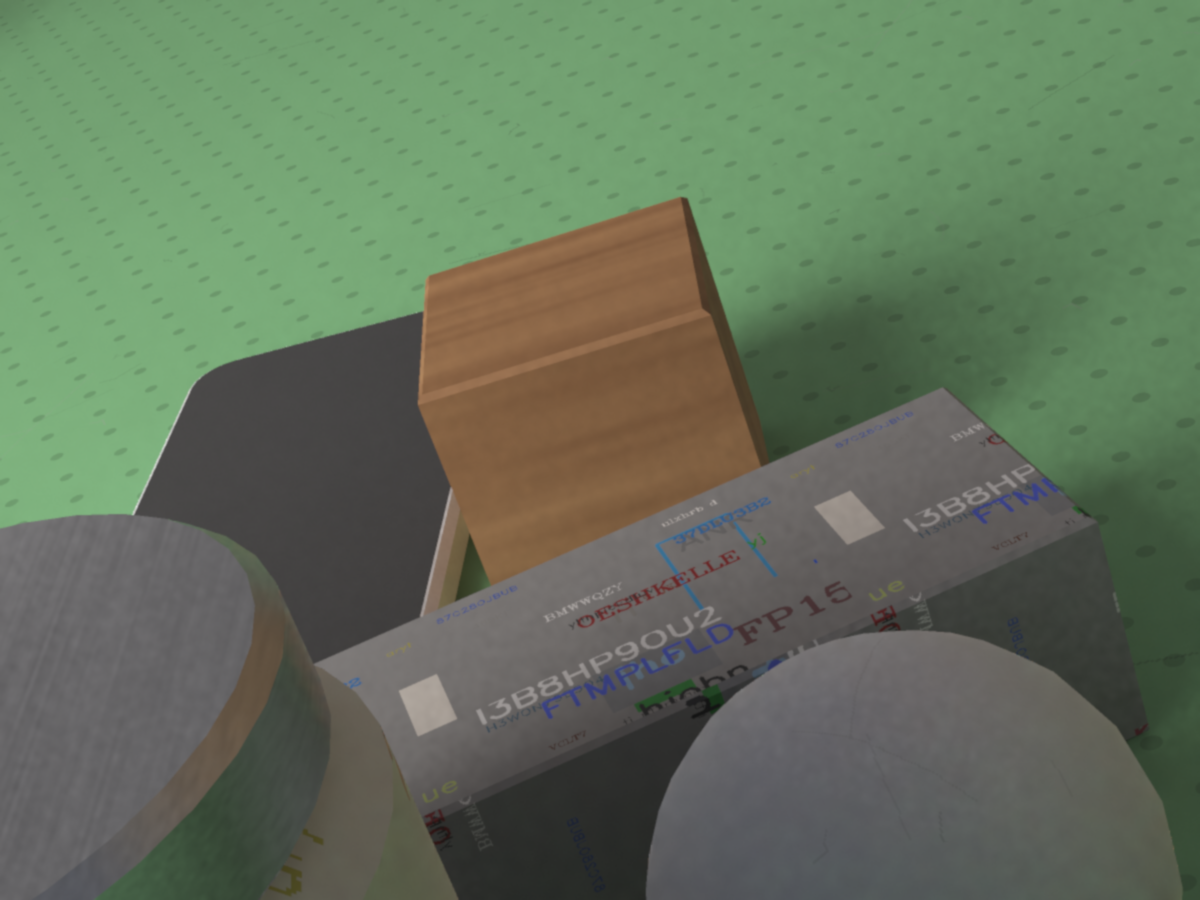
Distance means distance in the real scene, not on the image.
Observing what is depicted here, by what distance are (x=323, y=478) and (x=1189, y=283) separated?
6.27 inches

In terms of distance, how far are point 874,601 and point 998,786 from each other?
0.063 meters

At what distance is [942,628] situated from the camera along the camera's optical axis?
286 mm

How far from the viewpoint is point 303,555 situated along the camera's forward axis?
0.400m

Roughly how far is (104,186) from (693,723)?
1.323ft

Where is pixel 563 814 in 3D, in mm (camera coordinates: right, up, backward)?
(-4, -45, -281)

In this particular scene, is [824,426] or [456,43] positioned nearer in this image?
[824,426]

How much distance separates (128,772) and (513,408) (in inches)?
6.83

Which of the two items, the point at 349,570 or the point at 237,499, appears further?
the point at 237,499

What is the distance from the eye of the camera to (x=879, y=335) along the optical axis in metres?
0.421

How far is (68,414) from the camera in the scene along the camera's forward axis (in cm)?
50.9

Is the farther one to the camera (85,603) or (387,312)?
(387,312)

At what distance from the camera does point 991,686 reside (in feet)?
0.765

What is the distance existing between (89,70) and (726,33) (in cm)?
25.7

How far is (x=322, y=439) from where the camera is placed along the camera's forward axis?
438 millimetres

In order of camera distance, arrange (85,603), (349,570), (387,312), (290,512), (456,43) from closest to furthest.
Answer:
(85,603), (349,570), (290,512), (387,312), (456,43)

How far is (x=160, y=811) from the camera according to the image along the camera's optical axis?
0.579 ft

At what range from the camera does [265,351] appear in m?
0.504

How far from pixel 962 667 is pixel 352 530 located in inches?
7.30

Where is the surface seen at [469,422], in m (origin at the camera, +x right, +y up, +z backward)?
(-0.020, 0.004, -0.351)

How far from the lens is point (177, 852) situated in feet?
0.579

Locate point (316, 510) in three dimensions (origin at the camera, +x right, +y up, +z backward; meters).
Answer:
(-0.051, -0.011, -0.413)

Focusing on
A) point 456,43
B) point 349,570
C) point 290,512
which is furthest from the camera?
point 456,43
